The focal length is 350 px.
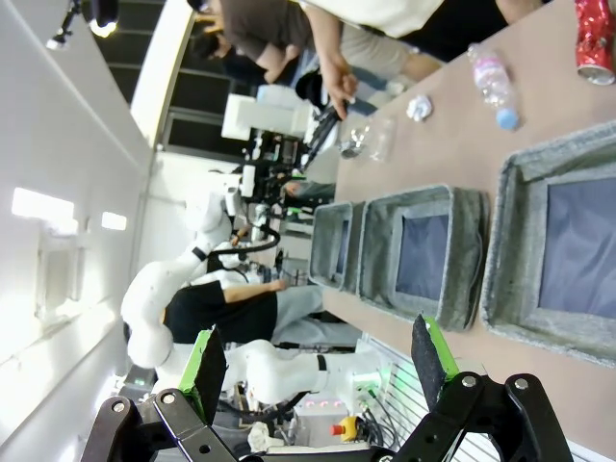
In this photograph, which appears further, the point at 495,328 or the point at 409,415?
the point at 409,415

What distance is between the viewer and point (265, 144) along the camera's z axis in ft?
16.913

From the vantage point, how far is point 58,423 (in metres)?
2.184

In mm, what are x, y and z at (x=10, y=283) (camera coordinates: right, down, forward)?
(-1909, 285, 1696)

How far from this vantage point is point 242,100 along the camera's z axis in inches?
196.44

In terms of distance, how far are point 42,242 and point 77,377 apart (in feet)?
4.942

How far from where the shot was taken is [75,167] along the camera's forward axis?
2.735 meters

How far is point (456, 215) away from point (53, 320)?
3060 mm

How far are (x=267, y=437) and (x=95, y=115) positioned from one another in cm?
371.2

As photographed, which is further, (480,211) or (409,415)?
(409,415)

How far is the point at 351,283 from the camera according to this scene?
2.668 feet

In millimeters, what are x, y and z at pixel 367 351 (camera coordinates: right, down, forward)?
(194, 351, 1054)

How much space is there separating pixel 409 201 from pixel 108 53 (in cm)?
594.6

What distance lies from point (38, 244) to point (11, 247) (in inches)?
16.21

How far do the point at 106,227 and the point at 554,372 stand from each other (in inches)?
174.75

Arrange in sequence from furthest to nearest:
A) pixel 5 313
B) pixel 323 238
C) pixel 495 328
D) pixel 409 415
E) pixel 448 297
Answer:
pixel 5 313
pixel 323 238
pixel 409 415
pixel 448 297
pixel 495 328

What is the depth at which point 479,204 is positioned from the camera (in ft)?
1.636

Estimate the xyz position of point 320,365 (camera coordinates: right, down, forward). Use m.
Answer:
(0.045, 0.356, 0.956)

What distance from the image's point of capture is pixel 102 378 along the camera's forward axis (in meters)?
3.580

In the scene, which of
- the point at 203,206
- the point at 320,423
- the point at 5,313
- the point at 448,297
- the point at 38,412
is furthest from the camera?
the point at 320,423

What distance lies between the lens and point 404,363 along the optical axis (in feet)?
2.887

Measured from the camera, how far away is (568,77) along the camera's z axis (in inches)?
13.43

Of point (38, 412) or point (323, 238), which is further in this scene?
point (38, 412)
